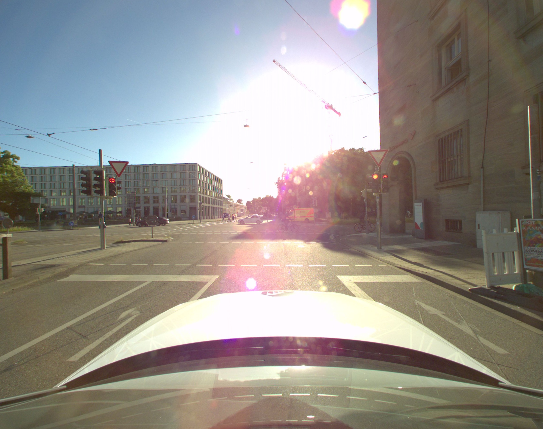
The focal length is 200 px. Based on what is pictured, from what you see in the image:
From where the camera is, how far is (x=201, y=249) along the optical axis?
917 centimetres

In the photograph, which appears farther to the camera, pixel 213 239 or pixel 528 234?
pixel 213 239

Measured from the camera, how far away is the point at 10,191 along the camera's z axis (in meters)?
36.3

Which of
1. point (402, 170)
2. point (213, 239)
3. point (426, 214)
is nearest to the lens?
point (426, 214)

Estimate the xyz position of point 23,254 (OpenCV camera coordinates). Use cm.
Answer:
(-1078, 174, 869)

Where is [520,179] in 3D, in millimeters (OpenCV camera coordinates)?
(7502, -1025, 6204)

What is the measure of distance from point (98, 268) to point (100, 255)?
242cm

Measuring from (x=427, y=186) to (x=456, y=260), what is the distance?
17.9ft

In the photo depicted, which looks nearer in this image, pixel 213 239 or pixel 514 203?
pixel 514 203

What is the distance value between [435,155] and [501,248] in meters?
7.44

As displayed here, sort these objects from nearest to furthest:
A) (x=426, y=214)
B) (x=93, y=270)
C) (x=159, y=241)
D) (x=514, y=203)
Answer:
(x=93, y=270), (x=514, y=203), (x=426, y=214), (x=159, y=241)

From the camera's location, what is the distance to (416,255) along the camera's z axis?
6.94 meters

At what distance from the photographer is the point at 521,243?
11.9 feet

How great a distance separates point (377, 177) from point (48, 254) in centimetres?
1426

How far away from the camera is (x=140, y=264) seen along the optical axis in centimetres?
639

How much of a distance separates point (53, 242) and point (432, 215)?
2217 cm

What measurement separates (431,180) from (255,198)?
235 ft

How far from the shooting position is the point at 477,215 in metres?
7.22

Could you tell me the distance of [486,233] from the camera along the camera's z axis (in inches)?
144

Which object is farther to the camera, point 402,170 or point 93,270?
point 402,170

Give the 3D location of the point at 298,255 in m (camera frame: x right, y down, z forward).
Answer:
(0.86, 1.58, 7.72)

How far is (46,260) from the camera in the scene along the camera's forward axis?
23.0ft

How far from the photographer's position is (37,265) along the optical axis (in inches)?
251
